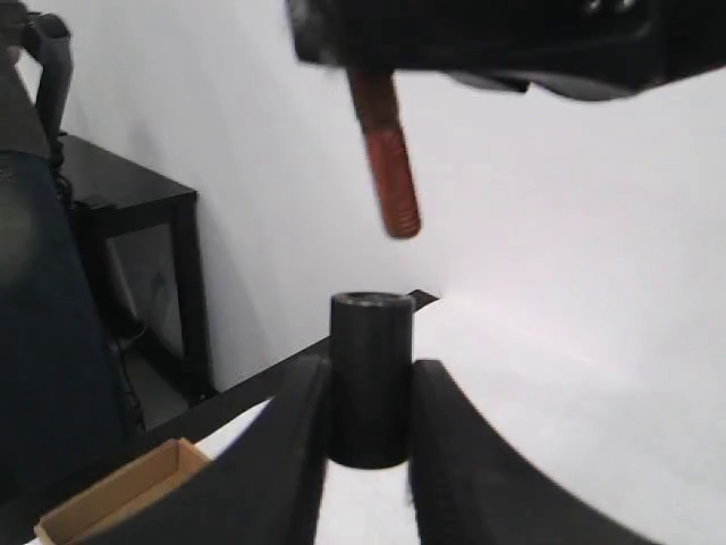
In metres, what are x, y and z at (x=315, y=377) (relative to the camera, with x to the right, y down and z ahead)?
(-0.009, 0.024, 0.103)

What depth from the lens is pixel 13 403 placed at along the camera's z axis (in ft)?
3.605

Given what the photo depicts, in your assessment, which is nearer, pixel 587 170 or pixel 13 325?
pixel 587 170

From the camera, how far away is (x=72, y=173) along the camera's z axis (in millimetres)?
1585

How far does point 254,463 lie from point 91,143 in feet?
6.680

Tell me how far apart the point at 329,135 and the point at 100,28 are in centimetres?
90.0

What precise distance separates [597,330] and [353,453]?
0.774 meters

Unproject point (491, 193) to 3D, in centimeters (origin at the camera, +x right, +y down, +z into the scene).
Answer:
(19.4, -8.3, 84.9)

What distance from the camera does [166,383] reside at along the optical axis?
1.861 metres

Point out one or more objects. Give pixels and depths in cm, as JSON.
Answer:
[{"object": "reddish bolt", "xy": [387, 172], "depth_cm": 11.9}, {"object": "black sleeve", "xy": [372, 376], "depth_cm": 10.8}]

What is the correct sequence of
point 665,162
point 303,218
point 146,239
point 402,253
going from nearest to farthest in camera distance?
point 665,162, point 402,253, point 303,218, point 146,239

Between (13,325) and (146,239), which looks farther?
(146,239)

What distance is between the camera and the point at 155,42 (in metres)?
1.372

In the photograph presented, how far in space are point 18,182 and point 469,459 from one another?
3.753 feet

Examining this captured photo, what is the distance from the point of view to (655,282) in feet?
2.377

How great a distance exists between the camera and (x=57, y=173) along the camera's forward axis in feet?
4.055

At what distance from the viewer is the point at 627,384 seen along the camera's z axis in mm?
779

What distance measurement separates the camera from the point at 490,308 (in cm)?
92.1
